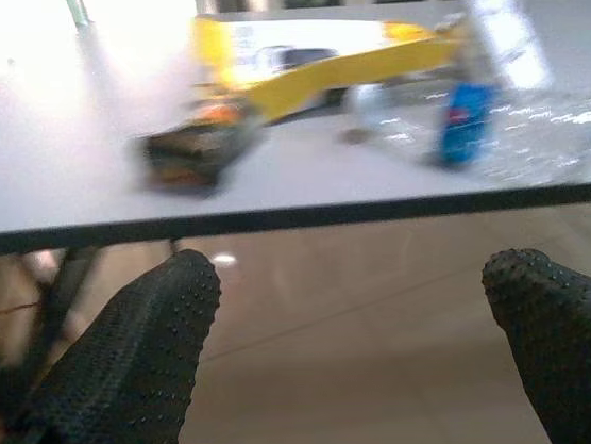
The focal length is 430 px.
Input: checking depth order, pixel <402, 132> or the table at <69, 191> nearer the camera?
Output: table at <69, 191>
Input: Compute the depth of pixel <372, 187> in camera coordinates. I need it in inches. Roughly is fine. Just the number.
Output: 10
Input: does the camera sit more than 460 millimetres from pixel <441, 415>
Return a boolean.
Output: True
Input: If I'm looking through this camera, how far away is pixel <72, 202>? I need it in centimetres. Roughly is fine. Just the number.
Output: 27
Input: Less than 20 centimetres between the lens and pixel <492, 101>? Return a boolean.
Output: False
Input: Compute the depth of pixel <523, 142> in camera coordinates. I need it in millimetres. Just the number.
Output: 287
